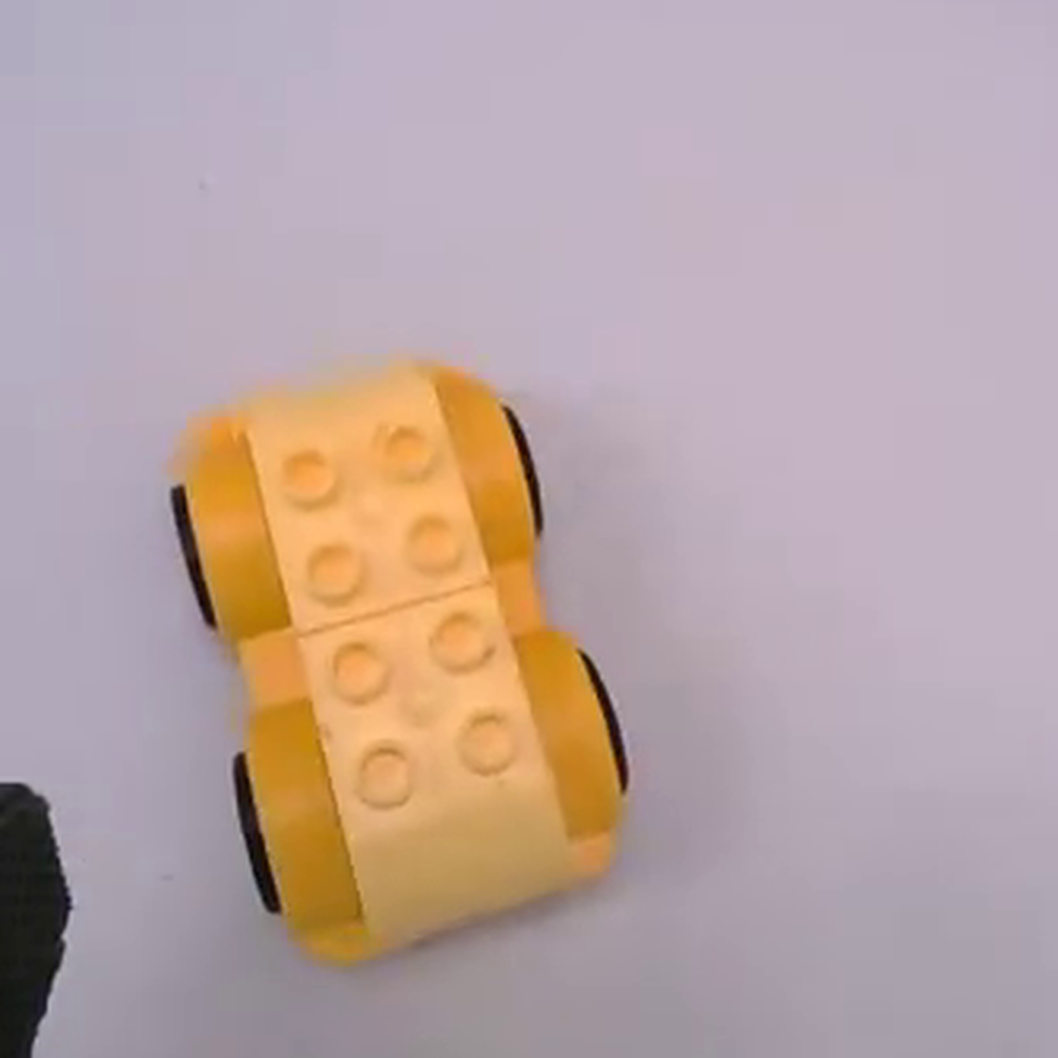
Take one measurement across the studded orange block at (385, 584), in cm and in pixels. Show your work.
True size ≈ 8.6 cm
Edge pixels: (340, 387), (463, 920)
Apparent size = √((463 − 340)² + (920 − 387)²) = 547 px
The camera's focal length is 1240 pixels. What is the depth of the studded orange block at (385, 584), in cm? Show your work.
Depth = focal length × true size / apparent size = 1240 × 8.6 / 547 = 19.5 cm
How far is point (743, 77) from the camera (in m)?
0.294
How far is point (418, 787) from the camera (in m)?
0.183
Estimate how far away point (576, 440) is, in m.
0.251
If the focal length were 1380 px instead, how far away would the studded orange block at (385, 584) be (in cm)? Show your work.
Depth = focal length × true size / apparent size = 1380 × 8.6 / 547 = 21.7 cm
